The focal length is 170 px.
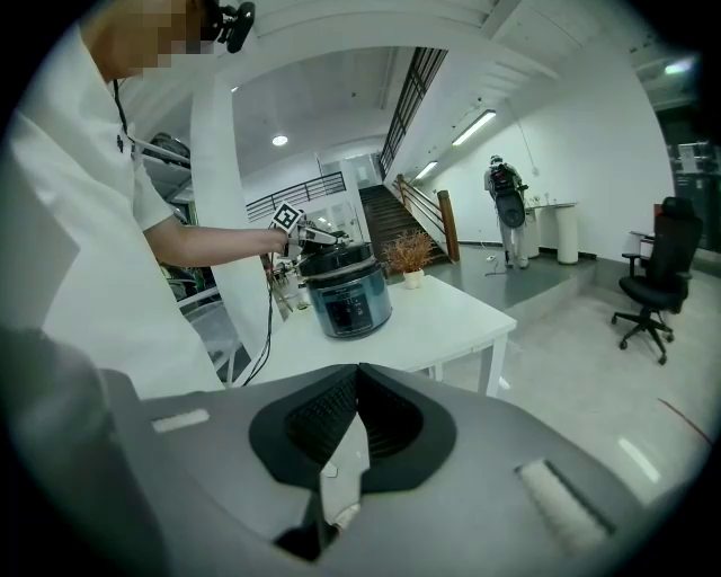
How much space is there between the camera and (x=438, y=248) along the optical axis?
3195 mm

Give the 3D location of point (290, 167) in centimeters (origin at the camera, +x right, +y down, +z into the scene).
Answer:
(-275.0, -441.2, 554.2)

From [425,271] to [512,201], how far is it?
1688 millimetres

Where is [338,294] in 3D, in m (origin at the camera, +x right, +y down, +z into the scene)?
(-0.060, 0.032, 0.434)

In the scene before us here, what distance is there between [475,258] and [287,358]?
10.639 feet

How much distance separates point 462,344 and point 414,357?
0.123 metres

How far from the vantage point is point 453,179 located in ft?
12.332

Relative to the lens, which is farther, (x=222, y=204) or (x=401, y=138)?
(x=401, y=138)

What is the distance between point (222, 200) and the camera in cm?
80.4

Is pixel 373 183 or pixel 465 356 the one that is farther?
pixel 373 183

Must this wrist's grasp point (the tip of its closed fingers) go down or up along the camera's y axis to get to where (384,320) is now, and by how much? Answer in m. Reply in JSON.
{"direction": "down", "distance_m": 0.063}

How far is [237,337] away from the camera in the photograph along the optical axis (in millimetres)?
960

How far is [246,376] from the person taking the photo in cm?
41.8

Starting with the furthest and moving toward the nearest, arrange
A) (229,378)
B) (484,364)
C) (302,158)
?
(302,158), (229,378), (484,364)

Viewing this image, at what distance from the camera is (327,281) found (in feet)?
1.455

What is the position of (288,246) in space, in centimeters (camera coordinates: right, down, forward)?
(-20.9, -10.3, 46.2)

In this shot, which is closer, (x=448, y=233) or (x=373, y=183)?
(x=448, y=233)

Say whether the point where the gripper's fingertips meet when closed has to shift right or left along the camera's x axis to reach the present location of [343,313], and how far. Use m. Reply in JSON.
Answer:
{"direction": "left", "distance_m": 0.043}

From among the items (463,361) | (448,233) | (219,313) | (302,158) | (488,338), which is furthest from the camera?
(302,158)

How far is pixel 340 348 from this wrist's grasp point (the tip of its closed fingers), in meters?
0.403

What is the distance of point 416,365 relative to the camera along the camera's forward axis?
363mm

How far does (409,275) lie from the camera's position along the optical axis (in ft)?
2.525

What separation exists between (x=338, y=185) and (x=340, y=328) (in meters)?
6.969

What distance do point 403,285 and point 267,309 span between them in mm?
887

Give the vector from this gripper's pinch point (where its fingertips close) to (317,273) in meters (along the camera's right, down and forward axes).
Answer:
(-0.113, -0.077, 0.341)

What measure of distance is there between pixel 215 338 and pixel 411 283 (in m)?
1.201

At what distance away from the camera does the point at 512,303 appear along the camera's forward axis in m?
1.188
